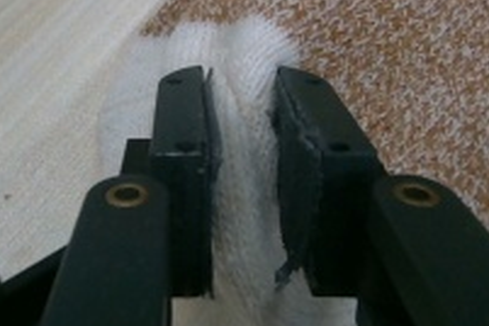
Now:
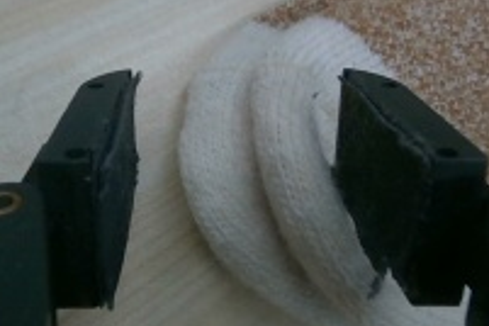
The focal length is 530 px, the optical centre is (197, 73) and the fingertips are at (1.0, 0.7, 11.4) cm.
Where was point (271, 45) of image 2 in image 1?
[157, 61]
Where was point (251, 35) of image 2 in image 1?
[138, 55]
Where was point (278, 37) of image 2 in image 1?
[163, 49]
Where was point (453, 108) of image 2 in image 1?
[337, 30]
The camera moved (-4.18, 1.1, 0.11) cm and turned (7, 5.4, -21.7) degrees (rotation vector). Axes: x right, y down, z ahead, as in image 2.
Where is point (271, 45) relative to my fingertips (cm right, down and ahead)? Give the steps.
Same point in image 1: (157, 61)
Lens distortion: small
Without the rotation = (157, 61) rotated by (-7, -5.4, 21.7) degrees = (102, 101)
Parallax in x = 102 − 271 = -169 px
Pixels from centre = 102 − 197 = -95 px
Depth = (focal length × move right − pixels from centre × move ahead) ÷ parallax = (530 × (-4.18) − (-95) × 0.11) ÷ (-169) = (-2215.4 − (-10.45)) ÷ (-169) = -2204.95 ÷ (-169) = 13.0 cm
Right of the camera = (x − centre x) × depth ÷ focal length = (271 − 197) × 13.0 ÷ 530 = 1.8 cm
Down from the camera = (y − centre y) × depth ÷ focal length = (45 − 73) × 13.0 ÷ 530 = -0.7 cm
Offset = (right, down, depth) − fingertips = (1.8, -0.7, 13.0) − (1.0, 0.7, 11.4) = (0.8, -1.4, 1.6) cm
Between the fingers? no
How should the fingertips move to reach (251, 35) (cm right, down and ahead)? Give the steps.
Same point in image 1: (138, 55)
Lens distortion: small
Without the rotation = (138, 55) rotated by (-7, -5.4, 21.7) degrees = (87, 88)
Parallax in x = 87 − 251 = -164 px
Pixels from centre = 87 − 197 = -110 px
Depth = (focal length × move right − pixels from centre × move ahead) ÷ parallax = (530 × (-4.18) − (-110) × 0.11) ÷ (-164) = (-2215.4 − (-12.1)) ÷ (-164) = -2203.3 ÷ (-164) = 13.4 cm
Right of the camera = (x − centre x) × depth ÷ focal length = (251 − 197) × 13.4 ÷ 530 = 1.4 cm
Down from the camera = (y − centre y) × depth ÷ focal length = (35 − 73) × 13.4 ÷ 530 = -1.0 cm
Offset = (right, down, depth) − fingertips = (1.4, -1.0, 13.4) − (1.0, 0.7, 11.4) = (0.4, -1.7, 2.0) cm
Between the fingers? no
